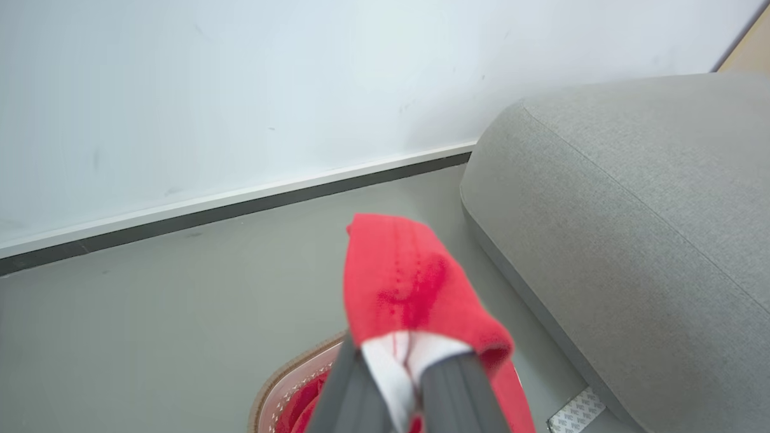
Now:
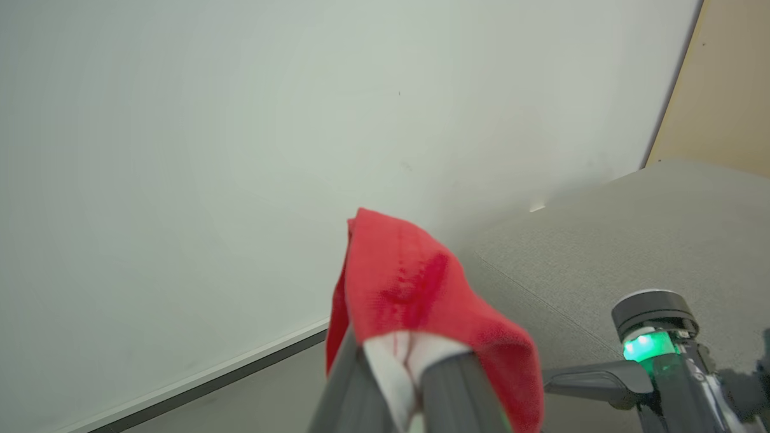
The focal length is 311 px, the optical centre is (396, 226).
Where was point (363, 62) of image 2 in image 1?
out of view
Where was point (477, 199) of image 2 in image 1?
[529, 60]
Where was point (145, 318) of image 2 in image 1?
[106, 117]
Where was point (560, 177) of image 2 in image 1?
[625, 61]
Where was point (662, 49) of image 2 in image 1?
out of view
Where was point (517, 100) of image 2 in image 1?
out of view
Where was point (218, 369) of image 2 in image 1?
[201, 202]
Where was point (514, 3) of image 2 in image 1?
out of view
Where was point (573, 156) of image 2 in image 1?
[650, 36]
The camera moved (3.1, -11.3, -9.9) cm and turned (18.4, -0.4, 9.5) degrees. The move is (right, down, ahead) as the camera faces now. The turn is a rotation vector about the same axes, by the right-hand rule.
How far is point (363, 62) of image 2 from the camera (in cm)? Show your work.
In image 1: out of view, so can't triangulate
Estimated depth: about 58.9 cm
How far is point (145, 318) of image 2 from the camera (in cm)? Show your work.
In image 1: (106, 117)
Lens distortion: too large to triangulate
Estimated depth: about 55.8 cm
